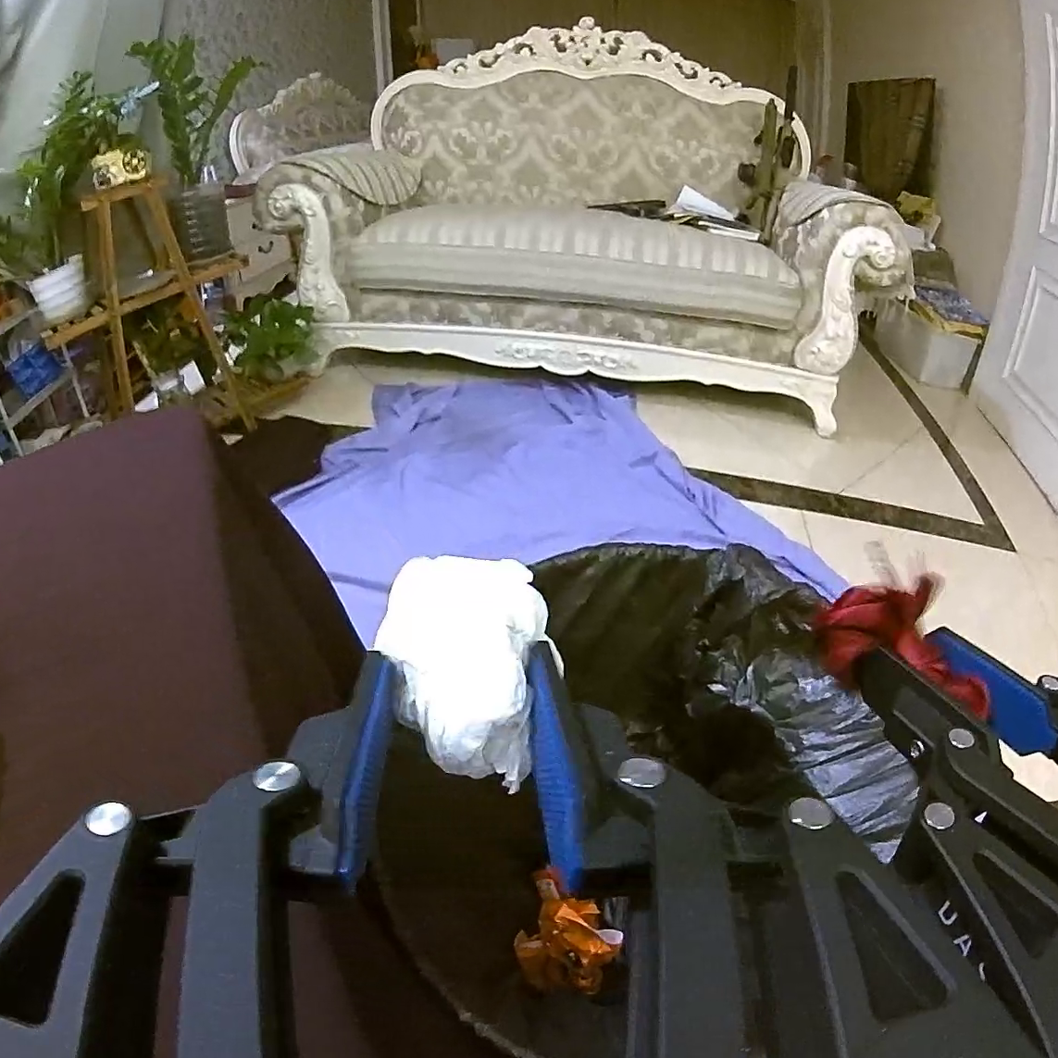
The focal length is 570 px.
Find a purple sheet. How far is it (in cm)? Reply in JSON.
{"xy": [524, 461], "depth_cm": 131.3}
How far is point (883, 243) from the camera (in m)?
1.001
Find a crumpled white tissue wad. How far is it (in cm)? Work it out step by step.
Position in the image: (464, 646)
Edges: (387, 657), (526, 677)
Size in the image = sqrt((526 - 387)^2 + (677 - 657)^2) = 140 px
Physical size: about 2.8 cm
Depth = focal length * physical size / size in the image = 570 * 2.8 / 140 = 11.4 cm
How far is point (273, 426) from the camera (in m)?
1.501
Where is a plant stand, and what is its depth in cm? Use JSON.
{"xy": [135, 294], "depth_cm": 109.6}
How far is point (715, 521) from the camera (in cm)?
112.8
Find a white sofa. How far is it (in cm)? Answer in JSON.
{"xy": [579, 267], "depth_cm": 129.9}
